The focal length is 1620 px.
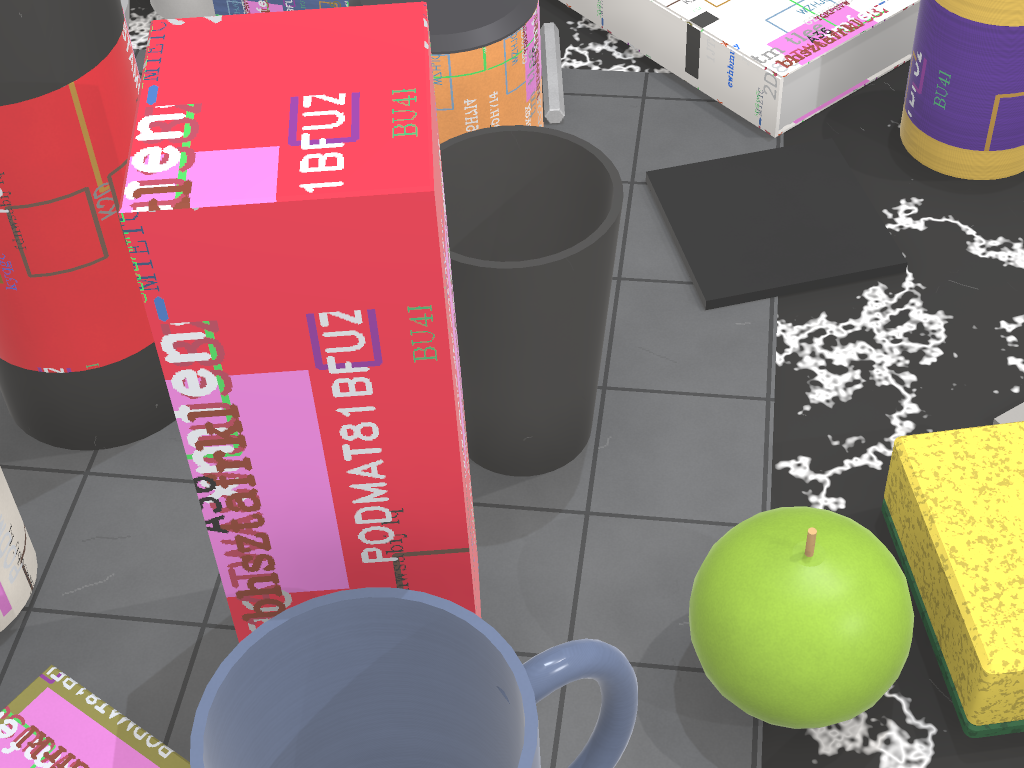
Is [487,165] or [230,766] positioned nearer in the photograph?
[230,766]

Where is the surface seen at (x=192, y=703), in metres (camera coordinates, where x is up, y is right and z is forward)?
(-0.100, -0.100, 0.505)

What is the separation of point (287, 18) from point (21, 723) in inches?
8.79

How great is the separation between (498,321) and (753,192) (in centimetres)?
19.7

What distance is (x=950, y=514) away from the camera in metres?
0.499

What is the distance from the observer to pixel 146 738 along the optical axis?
46.5 centimetres

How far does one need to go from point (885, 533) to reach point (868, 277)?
4.93 inches

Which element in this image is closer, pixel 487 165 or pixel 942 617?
pixel 942 617

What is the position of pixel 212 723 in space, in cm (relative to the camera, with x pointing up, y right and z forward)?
(-8.0, -7.1, 38.2)

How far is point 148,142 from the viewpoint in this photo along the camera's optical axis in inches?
13.78

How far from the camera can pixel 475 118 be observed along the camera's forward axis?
1.840 feet

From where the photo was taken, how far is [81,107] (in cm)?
48.8

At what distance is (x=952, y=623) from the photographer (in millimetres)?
484

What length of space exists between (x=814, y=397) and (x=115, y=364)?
0.247m

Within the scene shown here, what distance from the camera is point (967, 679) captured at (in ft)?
1.564

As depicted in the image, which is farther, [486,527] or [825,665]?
[486,527]

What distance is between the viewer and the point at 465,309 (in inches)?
19.69
